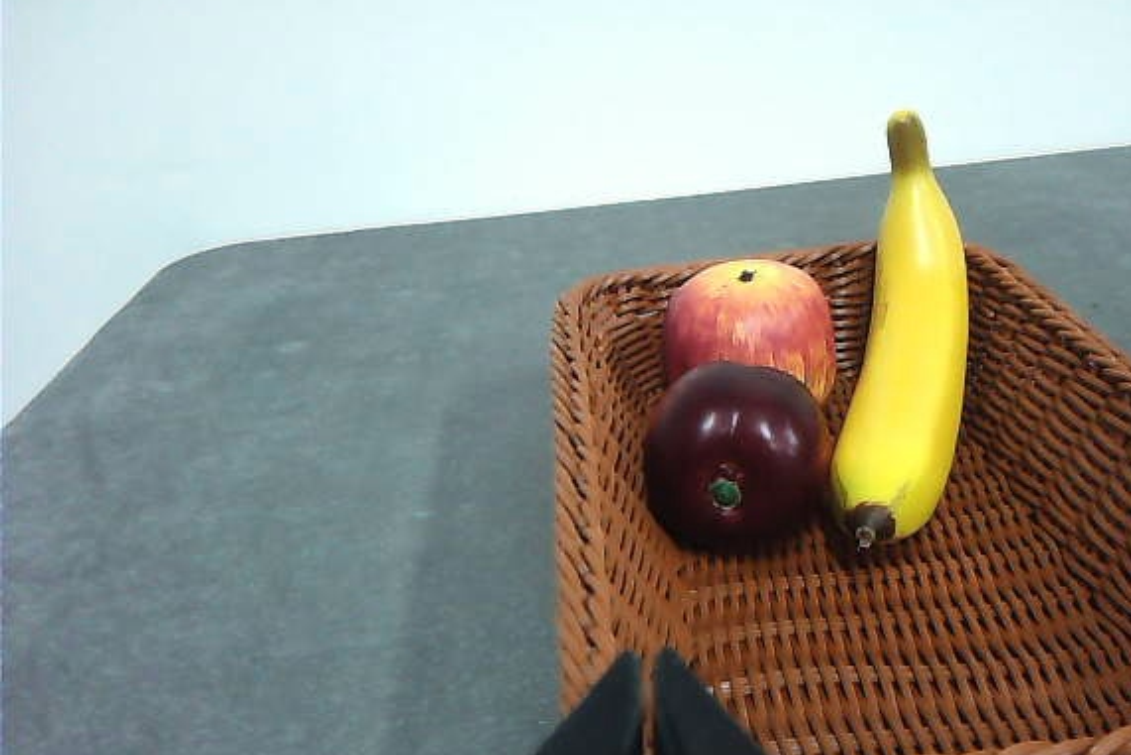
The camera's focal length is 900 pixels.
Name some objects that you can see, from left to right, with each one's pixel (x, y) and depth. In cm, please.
red apple: [735, 456]; 29.0 cm
red apple: [773, 314]; 33.9 cm
yellow banana: [892, 456]; 29.3 cm

